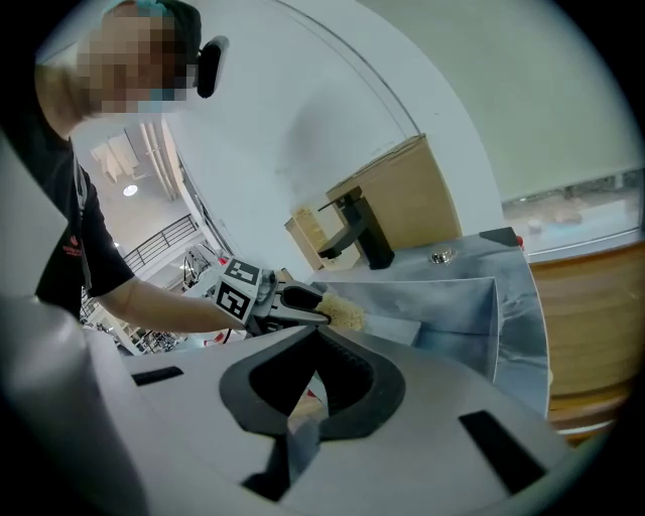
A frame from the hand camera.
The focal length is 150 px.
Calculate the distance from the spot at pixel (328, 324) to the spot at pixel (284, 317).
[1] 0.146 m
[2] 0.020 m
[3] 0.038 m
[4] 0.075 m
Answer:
4
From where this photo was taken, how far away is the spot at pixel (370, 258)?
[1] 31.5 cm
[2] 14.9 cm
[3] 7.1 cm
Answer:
1
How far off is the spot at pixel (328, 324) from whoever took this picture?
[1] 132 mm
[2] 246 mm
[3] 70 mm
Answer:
2
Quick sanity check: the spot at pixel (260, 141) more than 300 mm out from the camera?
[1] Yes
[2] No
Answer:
1
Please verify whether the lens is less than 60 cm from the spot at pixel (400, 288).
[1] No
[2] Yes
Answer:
2
